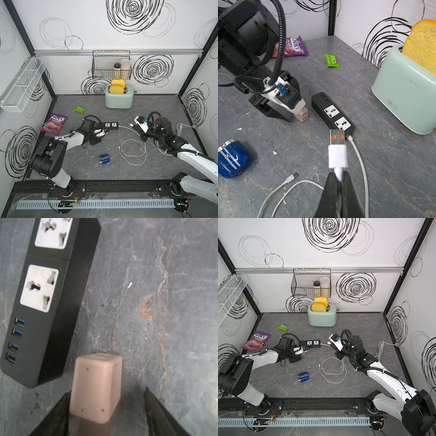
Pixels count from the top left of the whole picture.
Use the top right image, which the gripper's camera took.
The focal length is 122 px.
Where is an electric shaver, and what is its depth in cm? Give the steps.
Position in the image: (230, 159)
Opposite edges: (220, 146), (241, 173)
Apparent span = sqrt((241 - 220)^2 + (173 - 146)^2) = 34 px
True span: about 6.9 cm
Depth = focal length * true span / apparent span = 122 * 6.9 / 34 = 24.8 cm
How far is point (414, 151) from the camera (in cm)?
34.5
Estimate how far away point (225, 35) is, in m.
0.199
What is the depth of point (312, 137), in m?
0.329
